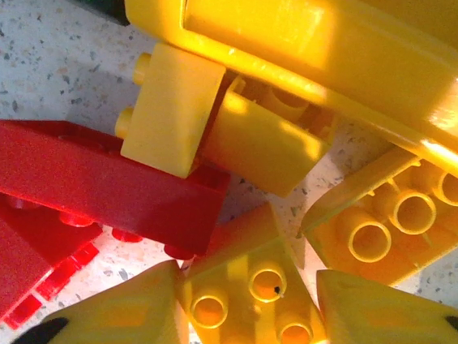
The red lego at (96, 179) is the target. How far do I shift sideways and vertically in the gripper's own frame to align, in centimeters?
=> 4.3 centimeters to the left, 3.2 centimeters up
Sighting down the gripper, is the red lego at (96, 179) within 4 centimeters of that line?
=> Nope
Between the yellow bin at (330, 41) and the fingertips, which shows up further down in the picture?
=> The fingertips
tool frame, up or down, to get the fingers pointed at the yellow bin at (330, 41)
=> Up
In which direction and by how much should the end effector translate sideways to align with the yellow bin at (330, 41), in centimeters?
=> 1.7 centimeters to the right
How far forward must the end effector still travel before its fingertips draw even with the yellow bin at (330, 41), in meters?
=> 0.008 meters
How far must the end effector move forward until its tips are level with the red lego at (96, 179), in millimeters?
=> 6 millimeters
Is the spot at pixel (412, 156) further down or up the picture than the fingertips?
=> Up
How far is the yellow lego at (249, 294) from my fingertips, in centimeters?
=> 1.2 centimeters
